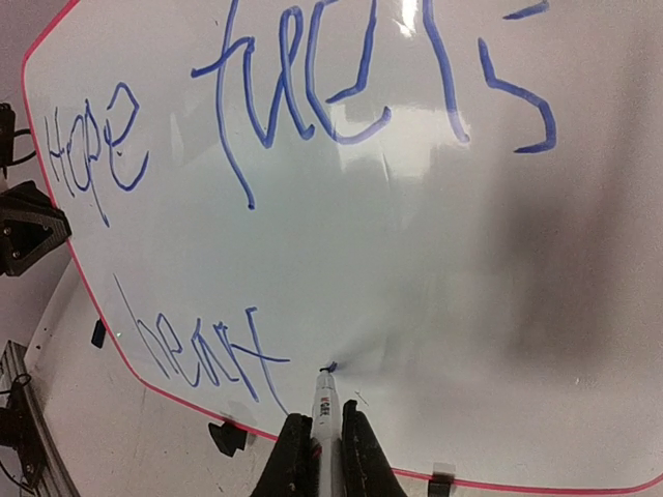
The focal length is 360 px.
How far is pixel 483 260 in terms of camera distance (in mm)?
107

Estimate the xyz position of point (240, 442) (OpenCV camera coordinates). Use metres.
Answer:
(-0.064, 0.150, 0.244)

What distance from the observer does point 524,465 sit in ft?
0.459

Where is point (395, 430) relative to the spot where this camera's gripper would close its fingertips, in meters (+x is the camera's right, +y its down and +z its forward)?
(0.034, 0.041, 0.069)

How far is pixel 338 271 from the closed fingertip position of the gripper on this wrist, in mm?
58

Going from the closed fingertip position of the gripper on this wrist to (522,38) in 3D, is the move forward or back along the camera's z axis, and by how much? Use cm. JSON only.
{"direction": "back", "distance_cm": 2.0}

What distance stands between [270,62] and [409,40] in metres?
0.046

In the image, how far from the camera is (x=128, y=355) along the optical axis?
0.272 meters

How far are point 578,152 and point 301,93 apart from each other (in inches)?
3.40

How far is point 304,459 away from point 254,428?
18.1 cm

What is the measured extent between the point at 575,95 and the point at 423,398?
0.132 metres

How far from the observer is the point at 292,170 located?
0.122 metres

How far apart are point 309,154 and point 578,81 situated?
0.087 metres

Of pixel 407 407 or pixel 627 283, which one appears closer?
pixel 627 283

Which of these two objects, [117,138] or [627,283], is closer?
[627,283]

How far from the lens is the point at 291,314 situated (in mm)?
155

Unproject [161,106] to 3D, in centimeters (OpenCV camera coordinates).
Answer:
(-7.0, -6.1, 13.4)

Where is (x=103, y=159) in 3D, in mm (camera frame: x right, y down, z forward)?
(-122, -49, 168)

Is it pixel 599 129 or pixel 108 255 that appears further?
pixel 108 255

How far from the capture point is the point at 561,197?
8.8 centimetres

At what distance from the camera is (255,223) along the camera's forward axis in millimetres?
140

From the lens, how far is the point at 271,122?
0.385 feet

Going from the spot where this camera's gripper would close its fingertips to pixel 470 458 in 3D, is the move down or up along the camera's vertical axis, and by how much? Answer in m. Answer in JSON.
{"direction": "down", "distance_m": 0.057}

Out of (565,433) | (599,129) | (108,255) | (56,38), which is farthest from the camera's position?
(108,255)

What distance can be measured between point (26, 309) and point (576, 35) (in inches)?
30.73

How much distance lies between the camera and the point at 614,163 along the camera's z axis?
0.076 m

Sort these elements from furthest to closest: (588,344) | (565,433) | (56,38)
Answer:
(56,38) → (565,433) → (588,344)
